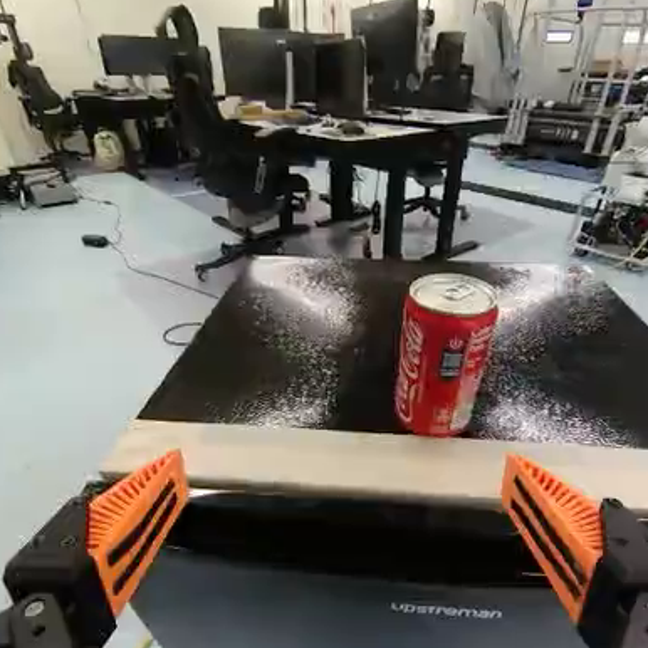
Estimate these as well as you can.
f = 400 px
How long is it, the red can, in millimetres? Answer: About 113 millimetres.
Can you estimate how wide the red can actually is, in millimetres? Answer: About 54 millimetres.
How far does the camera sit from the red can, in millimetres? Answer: About 234 millimetres.
